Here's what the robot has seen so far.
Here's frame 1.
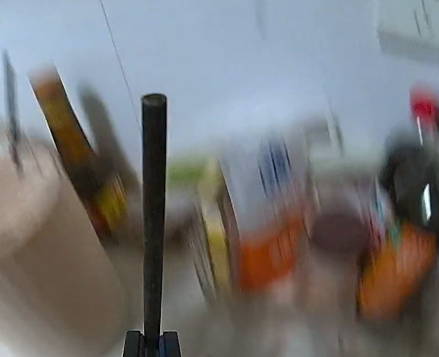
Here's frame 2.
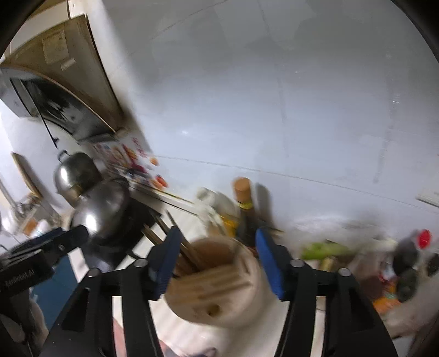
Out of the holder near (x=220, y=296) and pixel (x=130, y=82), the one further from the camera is pixel (x=130, y=82).
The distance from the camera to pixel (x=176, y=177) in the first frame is thirty-three centimetres.
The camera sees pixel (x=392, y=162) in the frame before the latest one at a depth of thirty centimetres.
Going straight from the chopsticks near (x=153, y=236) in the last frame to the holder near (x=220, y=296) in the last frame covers twelve centimetres.
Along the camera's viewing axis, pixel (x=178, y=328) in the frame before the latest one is thirty-five centimetres out.
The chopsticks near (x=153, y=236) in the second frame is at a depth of twenty-one centimetres.
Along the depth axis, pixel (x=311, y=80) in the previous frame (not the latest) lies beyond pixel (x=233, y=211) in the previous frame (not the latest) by five centimetres.
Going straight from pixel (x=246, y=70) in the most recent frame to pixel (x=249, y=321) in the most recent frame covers forty-eight centimetres.
